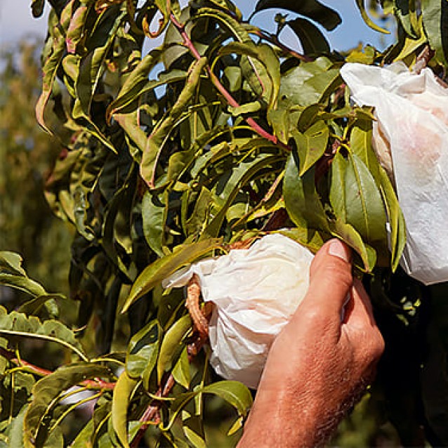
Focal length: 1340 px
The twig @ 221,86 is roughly 0.005 meters across.
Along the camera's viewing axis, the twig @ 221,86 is 1.044 meters out.
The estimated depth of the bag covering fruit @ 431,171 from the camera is 0.959 meters.
